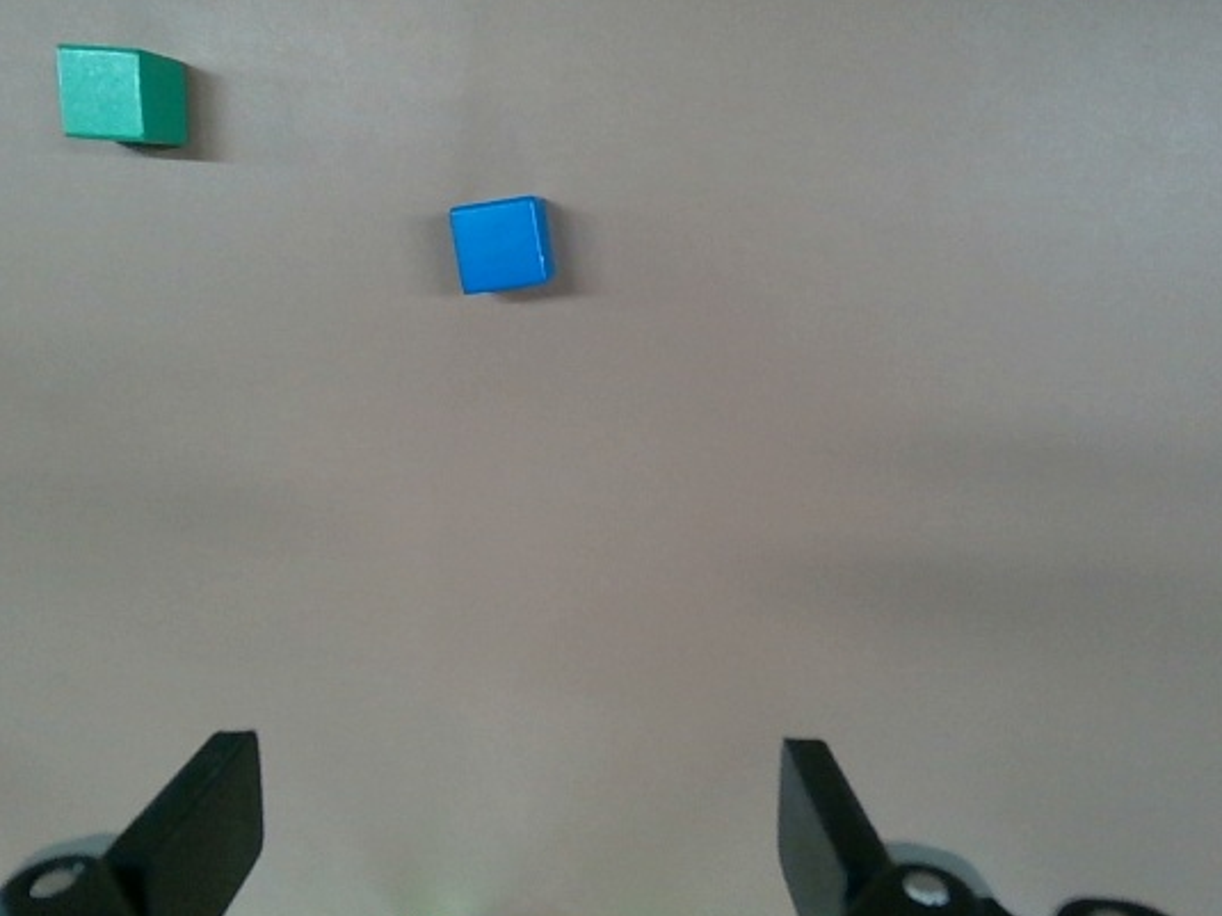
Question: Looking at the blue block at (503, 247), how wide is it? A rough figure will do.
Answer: The true width of the blue block at (503, 247) is 6 cm.

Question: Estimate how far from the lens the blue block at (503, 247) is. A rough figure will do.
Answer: The blue block at (503, 247) is at a depth of 50 cm.

